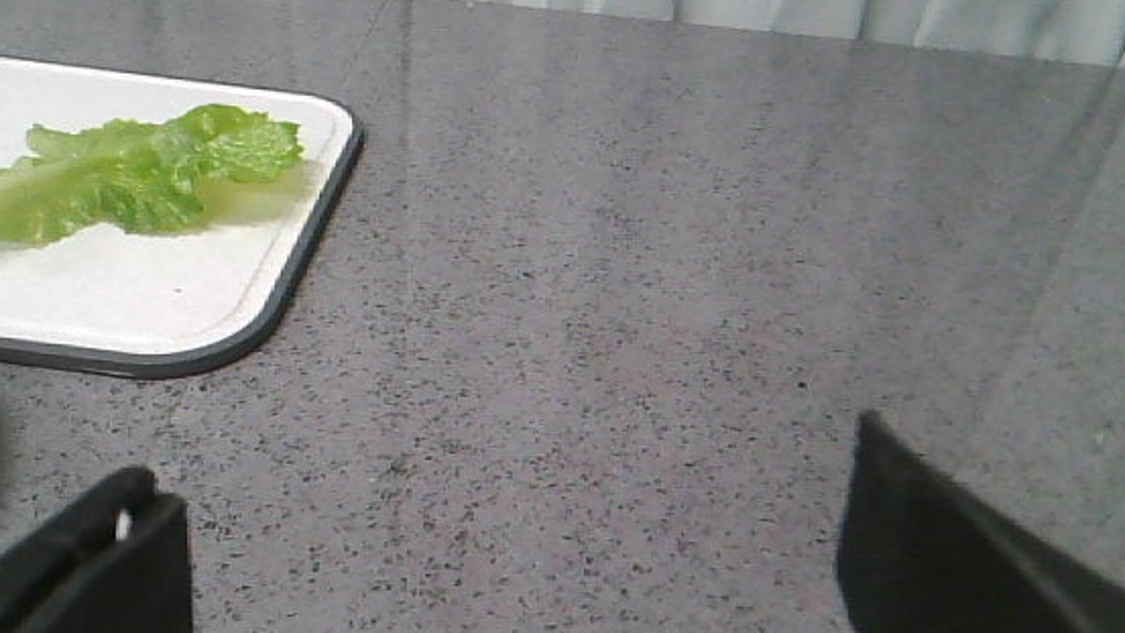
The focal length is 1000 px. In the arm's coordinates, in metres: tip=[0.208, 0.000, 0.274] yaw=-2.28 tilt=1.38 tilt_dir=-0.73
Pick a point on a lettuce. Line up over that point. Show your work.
Lettuce: at (127, 174)
Spot straight below the gripper: below the picture
Offset right in the picture: about -0.164 m
Offset up in the picture: about 0.327 m
Picture right, in the arm's axes = (cos(yaw), sin(yaw)) = (cos(-2.28), sin(-2.28)) = (-0.651, -0.759)
Picture up, in the arm's axes = (-sin(yaw), cos(yaw)) = (0.759, -0.651)
Move = offset right * picture right + offset up * picture up = -0.164 * (-0.651, -0.759) + 0.327 * (0.759, -0.651) = (0.355, -0.088) m
New position = tip + move = (0.208, 0.000) + (0.355, -0.088) = (0.563, -0.088) m
Length of the move = sqrt(0.355^2 + (-0.088)^2) = 0.366 m
Lined up before the move (within 0.02 m)? 0.366 >= 0.02, so no
